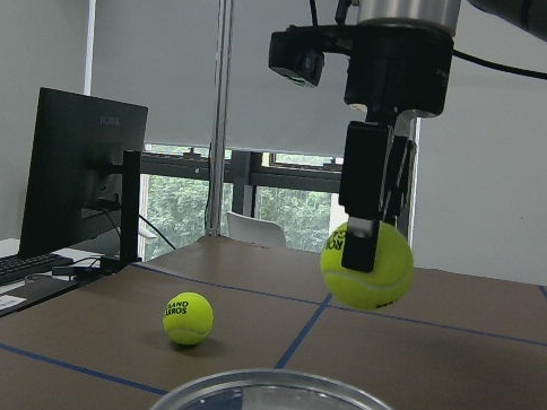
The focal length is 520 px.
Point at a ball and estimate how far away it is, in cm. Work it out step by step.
Position in the image: (189, 311)
Edges: (188, 293), (188, 345)
Span in pixels = 345 − 293 = 52 px
Actual span ≈ 6.6 cm
Distance from the camera = focal length × actual span / span in pixels = 520 × 6.6 / 52 = 66.0 cm
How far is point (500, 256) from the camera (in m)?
2.199
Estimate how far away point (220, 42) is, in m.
1.387
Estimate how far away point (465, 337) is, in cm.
81.1
